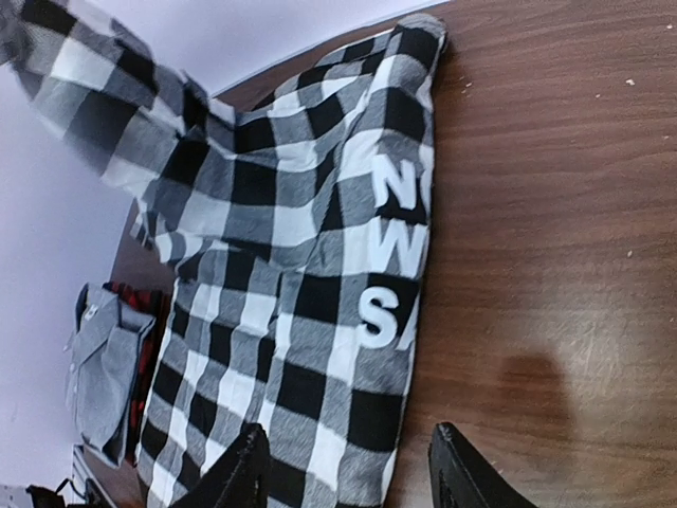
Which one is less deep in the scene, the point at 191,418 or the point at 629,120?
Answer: The point at 629,120.
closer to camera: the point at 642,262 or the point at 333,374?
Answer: The point at 642,262.
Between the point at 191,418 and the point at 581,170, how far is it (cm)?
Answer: 40.5cm.
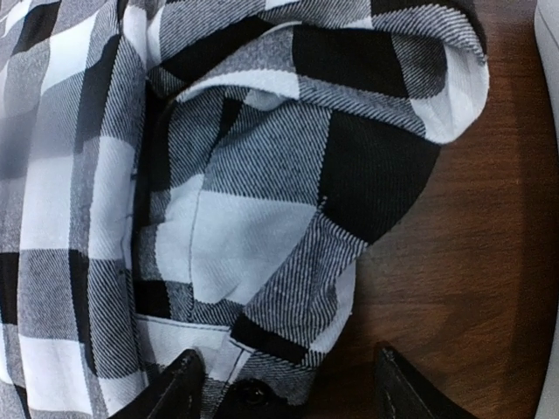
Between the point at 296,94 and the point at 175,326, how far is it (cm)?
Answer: 8.4cm.
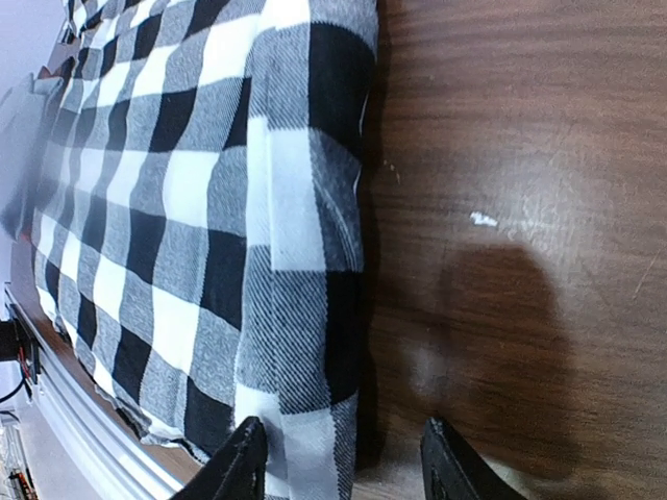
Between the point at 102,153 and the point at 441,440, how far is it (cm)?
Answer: 28.9cm.
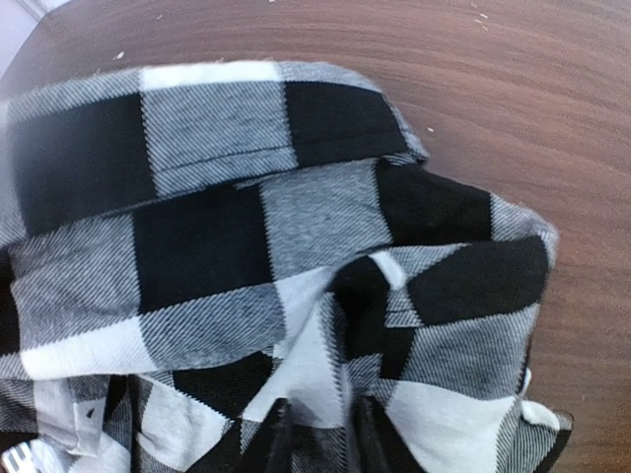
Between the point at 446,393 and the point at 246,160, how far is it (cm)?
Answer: 8.5cm.
